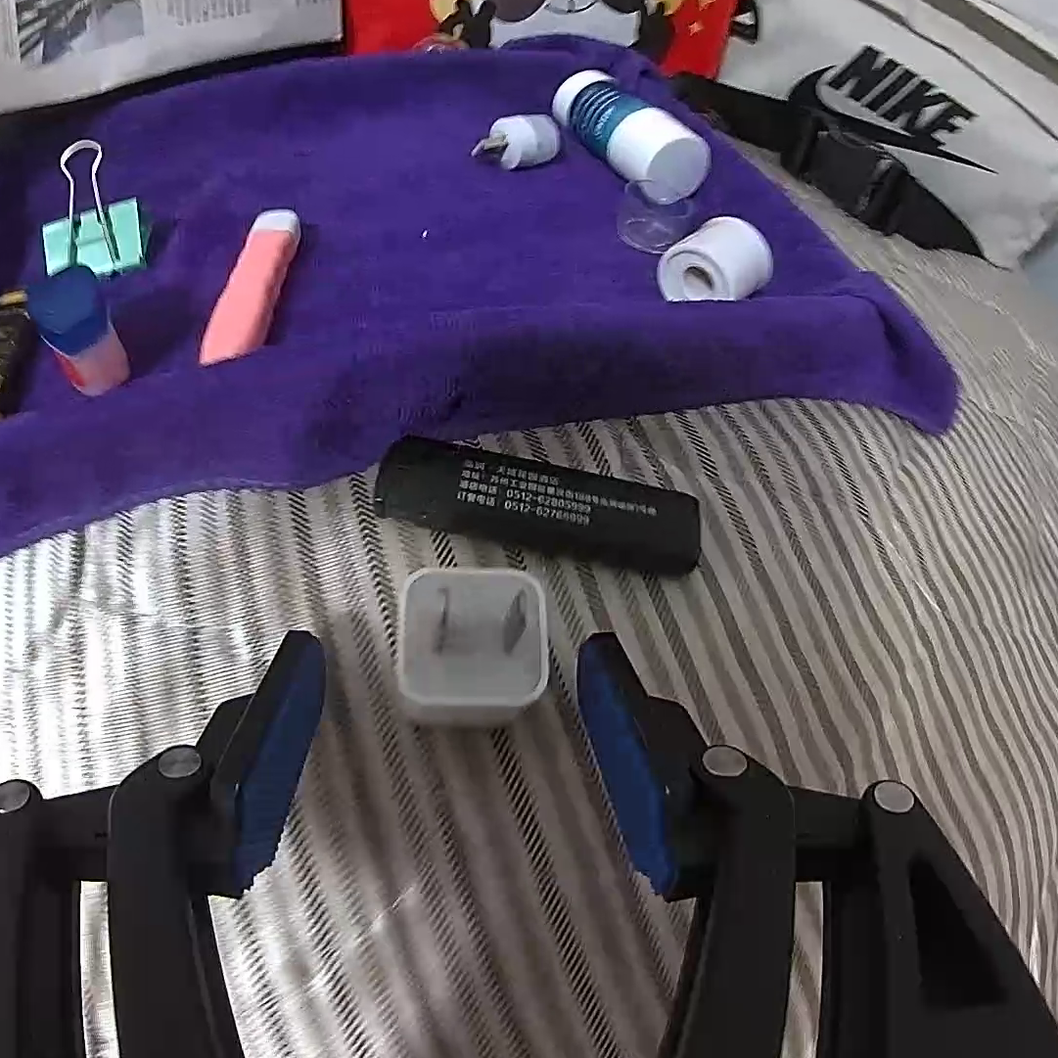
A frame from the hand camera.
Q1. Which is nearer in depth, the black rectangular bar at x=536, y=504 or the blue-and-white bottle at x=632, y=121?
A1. The black rectangular bar

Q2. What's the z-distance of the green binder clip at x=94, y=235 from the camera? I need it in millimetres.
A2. 178 mm

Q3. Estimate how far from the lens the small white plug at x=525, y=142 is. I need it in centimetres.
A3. 21.4 cm

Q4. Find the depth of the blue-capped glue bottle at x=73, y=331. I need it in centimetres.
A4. 13.2 cm

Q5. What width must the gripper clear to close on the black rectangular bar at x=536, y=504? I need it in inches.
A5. 0.9 in

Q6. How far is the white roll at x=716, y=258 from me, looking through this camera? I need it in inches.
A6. 6.4 in

